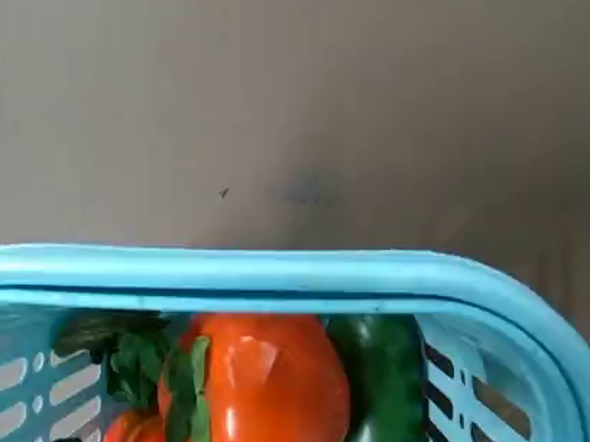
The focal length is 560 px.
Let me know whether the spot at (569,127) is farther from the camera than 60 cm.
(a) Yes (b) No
b
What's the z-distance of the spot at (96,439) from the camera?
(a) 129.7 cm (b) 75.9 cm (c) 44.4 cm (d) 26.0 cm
d
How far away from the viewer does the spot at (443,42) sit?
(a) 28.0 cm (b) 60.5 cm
a
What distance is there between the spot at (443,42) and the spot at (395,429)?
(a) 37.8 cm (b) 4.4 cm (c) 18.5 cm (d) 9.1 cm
c
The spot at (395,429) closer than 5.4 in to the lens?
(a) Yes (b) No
b
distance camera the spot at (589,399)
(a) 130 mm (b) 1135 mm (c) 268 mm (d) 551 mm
a
